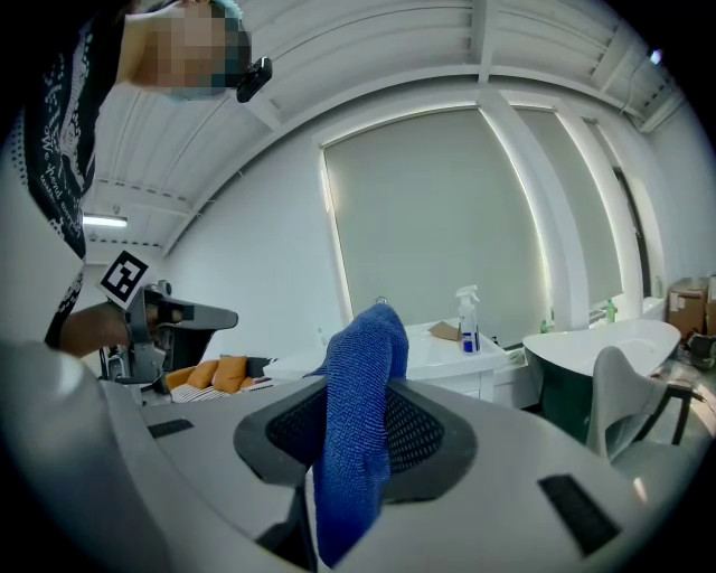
**Question:** Distance of the spot at (207, 359) from the lens (m)? Number only.
**Answer:** 1.82

**Question:** I'm checking: the cabinet at pixel (448, 364) further than 0.7m from the camera? Yes or no?
**Answer:** No.

**Question:** How far into the scene is the cloth at pixel (358, 425), counting from the camera (m)? Number only.
**Answer:** 0.08

**Question:** Tell me how far it is between the cabinet at pixel (448, 364) and the cloth at pixel (358, 425). (in m) Number only.
**Answer:** 0.52

**Question:** Taking depth into account, what's the distance between the spot at (207, 359) and the spot at (239, 377) (m)? Number only.
**Answer:** 1.15

